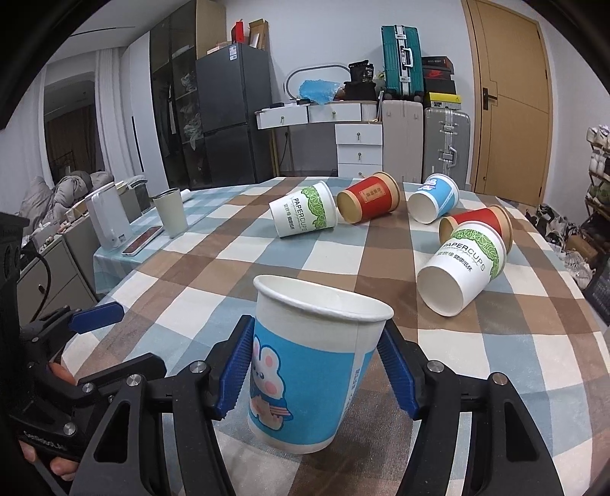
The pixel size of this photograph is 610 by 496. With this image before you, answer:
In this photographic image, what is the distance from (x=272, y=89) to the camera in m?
1.816

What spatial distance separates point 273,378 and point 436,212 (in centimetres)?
33.6

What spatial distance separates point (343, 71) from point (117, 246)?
2066 millimetres

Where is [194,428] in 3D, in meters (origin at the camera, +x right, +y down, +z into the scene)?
(-0.034, 0.046, 0.047)

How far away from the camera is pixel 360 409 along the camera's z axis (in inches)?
5.32

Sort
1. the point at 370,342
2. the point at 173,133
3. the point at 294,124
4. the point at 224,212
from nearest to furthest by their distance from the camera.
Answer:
the point at 370,342 → the point at 224,212 → the point at 294,124 → the point at 173,133

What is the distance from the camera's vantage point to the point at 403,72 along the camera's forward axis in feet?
3.758

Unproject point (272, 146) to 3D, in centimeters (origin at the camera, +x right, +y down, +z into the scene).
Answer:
(-40.6, -111.1, 199.0)

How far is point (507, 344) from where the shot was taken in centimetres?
15.1

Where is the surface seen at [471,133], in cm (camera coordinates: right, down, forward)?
(144.0, -120.0, 155.1)

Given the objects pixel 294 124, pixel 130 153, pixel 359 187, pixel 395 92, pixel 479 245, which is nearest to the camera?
pixel 479 245

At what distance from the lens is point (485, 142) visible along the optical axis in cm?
153.0

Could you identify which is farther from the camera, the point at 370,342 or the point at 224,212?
the point at 224,212

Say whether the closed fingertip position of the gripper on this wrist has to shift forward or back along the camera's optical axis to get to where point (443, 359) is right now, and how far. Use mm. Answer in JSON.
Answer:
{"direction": "forward", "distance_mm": 28}

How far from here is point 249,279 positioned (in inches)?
10.48

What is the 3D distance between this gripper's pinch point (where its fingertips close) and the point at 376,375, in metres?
0.070

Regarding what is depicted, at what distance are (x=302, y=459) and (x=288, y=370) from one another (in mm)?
83

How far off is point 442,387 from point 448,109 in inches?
72.99

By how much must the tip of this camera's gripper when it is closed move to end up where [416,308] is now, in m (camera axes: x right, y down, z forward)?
(0.095, 0.006, 0.077)

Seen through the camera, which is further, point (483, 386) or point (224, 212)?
point (224, 212)

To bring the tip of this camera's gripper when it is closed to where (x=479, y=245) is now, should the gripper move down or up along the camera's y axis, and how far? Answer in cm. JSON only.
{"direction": "up", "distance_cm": 5.3}

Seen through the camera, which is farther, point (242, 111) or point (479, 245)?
point (242, 111)

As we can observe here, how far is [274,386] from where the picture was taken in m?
0.089

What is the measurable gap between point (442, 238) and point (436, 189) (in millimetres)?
101

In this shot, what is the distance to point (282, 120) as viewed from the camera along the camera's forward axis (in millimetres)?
1551

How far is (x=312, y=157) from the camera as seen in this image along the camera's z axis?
2090mm
